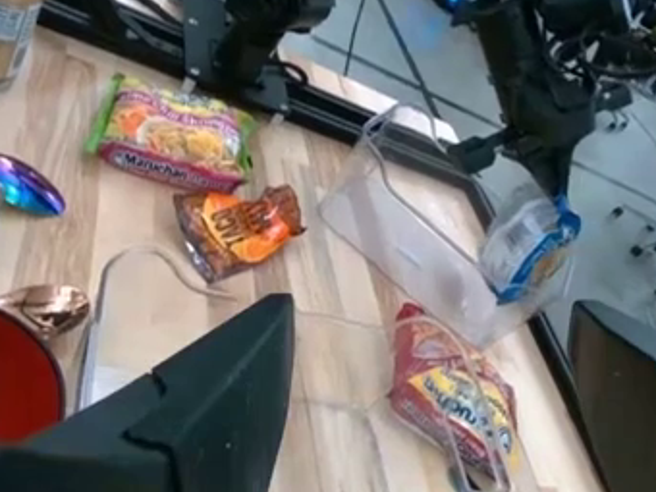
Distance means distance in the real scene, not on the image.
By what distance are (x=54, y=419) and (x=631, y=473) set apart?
0.951 feet

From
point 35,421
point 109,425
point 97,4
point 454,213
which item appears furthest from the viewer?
point 454,213

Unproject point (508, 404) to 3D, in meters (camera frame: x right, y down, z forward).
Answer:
(0.157, 0.137, 0.540)

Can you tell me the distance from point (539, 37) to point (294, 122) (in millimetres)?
315

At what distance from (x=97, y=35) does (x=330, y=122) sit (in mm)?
277

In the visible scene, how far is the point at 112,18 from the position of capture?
0.629m

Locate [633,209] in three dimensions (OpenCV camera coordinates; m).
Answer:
(2.166, -0.258, 4.265)

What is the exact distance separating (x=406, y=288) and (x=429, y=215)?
15.1cm

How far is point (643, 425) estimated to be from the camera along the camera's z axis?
3.14 inches

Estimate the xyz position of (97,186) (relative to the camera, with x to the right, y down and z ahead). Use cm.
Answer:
(-18.4, -4.9, 51.6)

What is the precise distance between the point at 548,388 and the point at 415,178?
31.5 cm

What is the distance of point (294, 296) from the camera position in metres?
0.555

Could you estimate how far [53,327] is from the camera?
39.2 cm

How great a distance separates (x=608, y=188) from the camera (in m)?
4.319

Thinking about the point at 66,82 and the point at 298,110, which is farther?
the point at 298,110

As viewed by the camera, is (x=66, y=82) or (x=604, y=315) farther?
(x=66, y=82)

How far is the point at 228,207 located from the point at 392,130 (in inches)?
13.77

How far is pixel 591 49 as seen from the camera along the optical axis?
52.2 cm

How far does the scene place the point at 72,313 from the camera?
15.76 inches

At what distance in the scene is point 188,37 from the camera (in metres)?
0.701

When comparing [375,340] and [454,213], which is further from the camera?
[454,213]

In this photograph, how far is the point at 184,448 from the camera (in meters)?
0.063

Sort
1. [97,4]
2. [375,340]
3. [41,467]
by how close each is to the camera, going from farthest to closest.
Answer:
[97,4]
[375,340]
[41,467]
